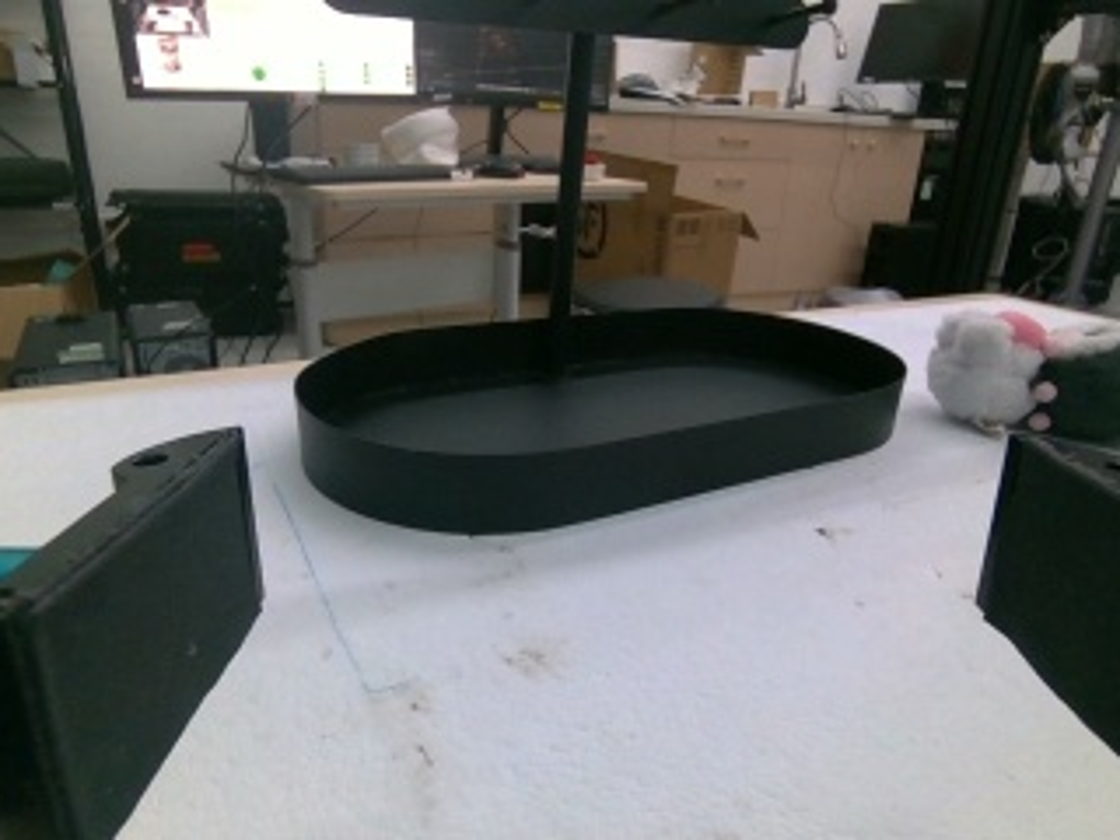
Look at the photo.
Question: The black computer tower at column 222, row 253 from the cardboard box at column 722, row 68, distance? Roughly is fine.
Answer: 2055 mm.

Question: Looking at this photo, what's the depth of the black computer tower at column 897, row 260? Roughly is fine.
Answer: 3172 mm.

